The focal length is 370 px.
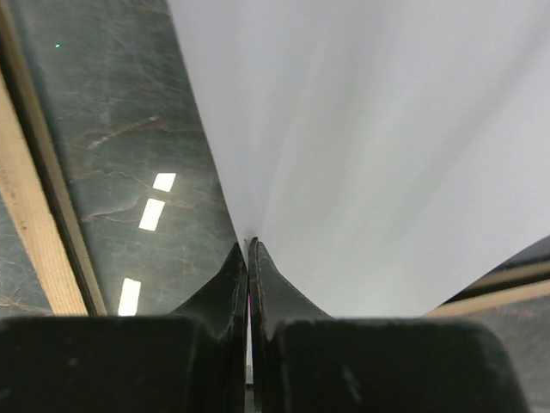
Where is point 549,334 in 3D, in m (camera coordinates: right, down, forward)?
(0.263, 0.123, 0.370)

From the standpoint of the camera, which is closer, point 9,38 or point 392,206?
point 9,38

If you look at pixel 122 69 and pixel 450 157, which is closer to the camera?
pixel 122 69

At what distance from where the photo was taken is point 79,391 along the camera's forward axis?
2.9 centimetres

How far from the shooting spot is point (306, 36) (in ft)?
0.518

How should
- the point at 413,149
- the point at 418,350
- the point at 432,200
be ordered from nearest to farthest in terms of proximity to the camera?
the point at 418,350, the point at 413,149, the point at 432,200

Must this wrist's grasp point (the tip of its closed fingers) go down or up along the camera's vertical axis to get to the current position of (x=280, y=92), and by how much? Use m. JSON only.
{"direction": "up", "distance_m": 0.068}

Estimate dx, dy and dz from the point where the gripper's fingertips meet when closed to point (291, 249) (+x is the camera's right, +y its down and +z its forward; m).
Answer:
(0.020, 0.007, 0.064)

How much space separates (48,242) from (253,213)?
100mm

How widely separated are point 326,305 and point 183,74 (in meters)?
0.165

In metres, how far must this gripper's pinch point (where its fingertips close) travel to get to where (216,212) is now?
0.051

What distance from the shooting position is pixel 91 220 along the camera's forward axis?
0.575ft

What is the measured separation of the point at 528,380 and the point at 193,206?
431mm

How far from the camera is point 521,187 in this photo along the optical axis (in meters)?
0.249

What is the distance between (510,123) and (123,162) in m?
0.212

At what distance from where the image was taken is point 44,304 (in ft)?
0.628

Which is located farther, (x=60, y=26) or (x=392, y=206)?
(x=392, y=206)

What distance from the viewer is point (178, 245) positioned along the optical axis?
7.76 inches

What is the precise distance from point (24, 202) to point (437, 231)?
0.233 metres

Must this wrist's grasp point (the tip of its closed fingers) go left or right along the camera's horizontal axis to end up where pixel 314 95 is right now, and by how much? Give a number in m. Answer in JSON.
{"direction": "right", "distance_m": 0.028}

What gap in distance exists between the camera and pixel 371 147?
19.6 centimetres

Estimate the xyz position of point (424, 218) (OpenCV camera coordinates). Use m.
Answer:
(0.092, 0.008, 0.235)

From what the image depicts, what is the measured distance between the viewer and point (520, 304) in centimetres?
32.5

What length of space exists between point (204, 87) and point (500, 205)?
207mm

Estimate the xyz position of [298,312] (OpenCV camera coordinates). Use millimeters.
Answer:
(5, 23, 79)

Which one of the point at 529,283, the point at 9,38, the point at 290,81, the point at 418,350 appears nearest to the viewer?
the point at 418,350

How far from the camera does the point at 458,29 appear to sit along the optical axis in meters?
0.178
